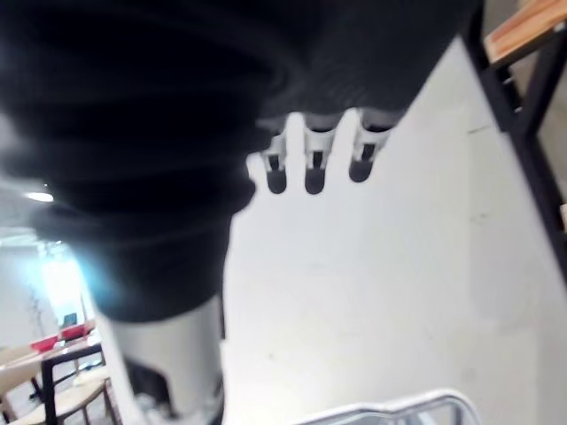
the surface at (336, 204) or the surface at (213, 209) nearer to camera The surface at (213, 209).
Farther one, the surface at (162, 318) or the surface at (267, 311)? The surface at (267, 311).
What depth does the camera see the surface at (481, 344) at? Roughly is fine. Roughly 51 cm.
